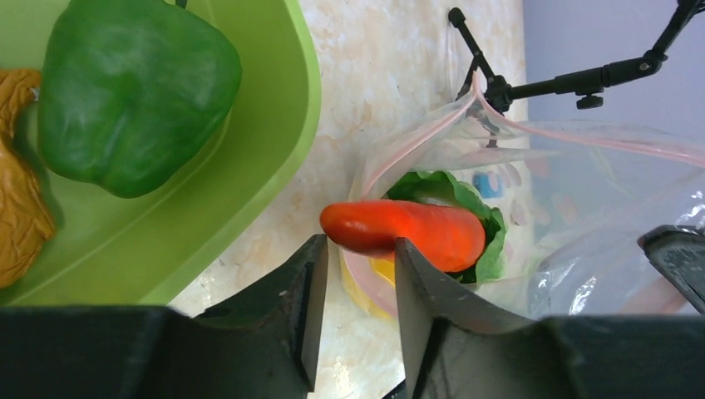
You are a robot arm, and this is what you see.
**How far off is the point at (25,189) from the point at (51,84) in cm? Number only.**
5.1

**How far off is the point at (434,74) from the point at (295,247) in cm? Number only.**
26.5

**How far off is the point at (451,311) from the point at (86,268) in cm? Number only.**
17.0

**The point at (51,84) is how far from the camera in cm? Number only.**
13.3

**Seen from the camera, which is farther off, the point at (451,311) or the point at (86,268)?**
point at (86,268)

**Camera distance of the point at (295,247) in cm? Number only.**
27.6

